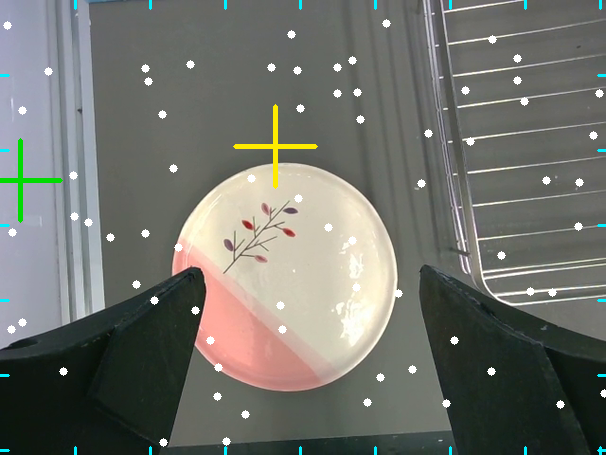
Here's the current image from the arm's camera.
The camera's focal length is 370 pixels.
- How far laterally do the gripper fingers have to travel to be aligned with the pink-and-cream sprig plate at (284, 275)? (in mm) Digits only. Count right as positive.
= -24
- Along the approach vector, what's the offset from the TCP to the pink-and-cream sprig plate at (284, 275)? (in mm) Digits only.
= 109
